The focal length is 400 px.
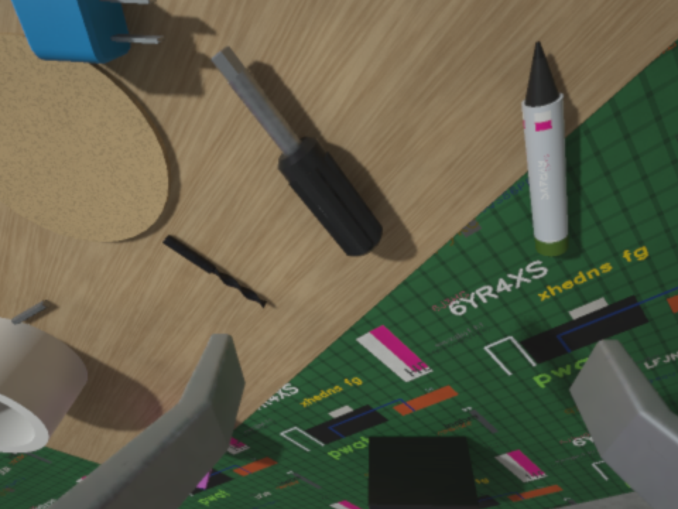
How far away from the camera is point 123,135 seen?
0.617 ft

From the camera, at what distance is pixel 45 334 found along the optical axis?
287mm

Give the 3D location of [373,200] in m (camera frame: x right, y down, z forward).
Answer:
(0.018, -0.028, 0.204)

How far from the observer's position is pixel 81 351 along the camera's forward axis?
29.9 centimetres

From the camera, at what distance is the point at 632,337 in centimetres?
25.2

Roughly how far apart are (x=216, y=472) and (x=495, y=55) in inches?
17.16

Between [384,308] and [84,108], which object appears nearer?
[84,108]

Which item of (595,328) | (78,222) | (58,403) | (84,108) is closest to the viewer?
(84,108)

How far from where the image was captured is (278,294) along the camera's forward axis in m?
0.250

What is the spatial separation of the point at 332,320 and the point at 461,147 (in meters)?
0.134

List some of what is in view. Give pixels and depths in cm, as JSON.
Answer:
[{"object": "charger", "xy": [74, 14], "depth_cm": 13.9}, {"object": "marker", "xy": [545, 157], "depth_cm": 16.9}, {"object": "block", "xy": [421, 485], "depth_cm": 31.0}, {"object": "screwdriver", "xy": [307, 166], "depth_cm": 17.1}]

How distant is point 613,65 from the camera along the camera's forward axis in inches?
6.26

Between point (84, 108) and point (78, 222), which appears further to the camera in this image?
point (78, 222)

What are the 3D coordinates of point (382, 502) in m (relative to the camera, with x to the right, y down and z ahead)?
(0.033, 0.189, 0.304)

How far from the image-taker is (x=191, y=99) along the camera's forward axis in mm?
180

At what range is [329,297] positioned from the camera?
0.248 m

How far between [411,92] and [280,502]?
1.486 feet

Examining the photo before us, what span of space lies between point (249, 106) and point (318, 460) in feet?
1.101
